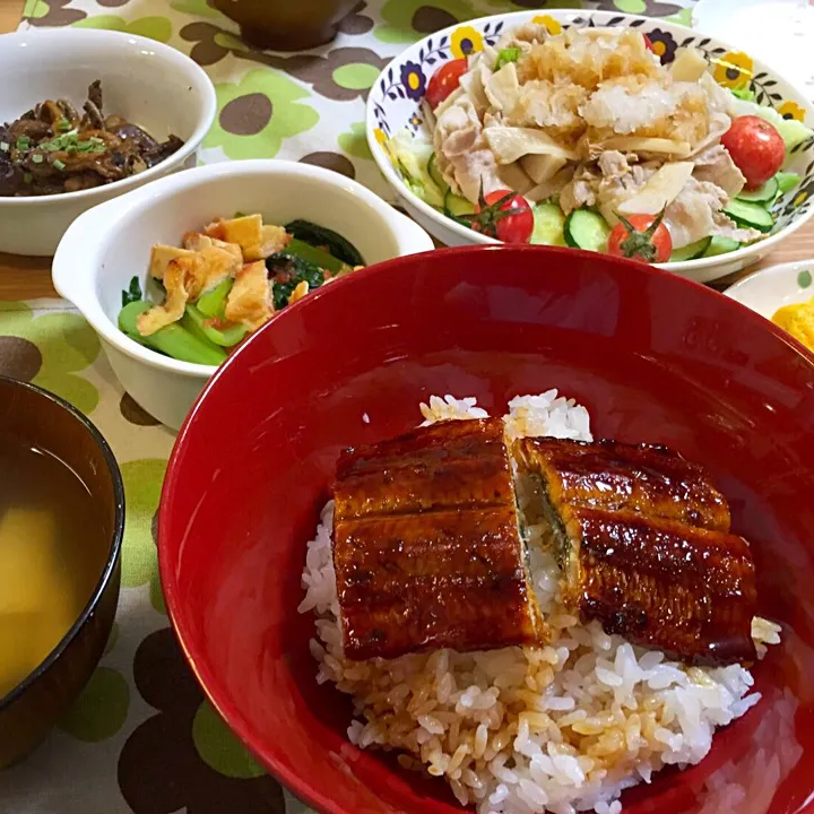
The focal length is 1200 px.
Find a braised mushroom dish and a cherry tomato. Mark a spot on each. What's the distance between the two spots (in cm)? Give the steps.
Braised mushroom dish: pixel (54, 152), depth ≈ 46.7 cm
Cherry tomato: pixel (754, 149), depth ≈ 50.8 cm
Offset across the image ≈ 28.4 cm
Depth offset = 50.8 − 46.7 = 4.1 cm
Distance = √(offset across the image² + depth offset²) = √(28.4² + 4.1²) = 28.7 cm
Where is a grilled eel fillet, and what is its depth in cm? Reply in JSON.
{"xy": [647, 546], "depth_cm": 32.9}
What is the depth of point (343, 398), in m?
0.364
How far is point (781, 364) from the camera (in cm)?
34.8
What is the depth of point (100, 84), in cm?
51.1
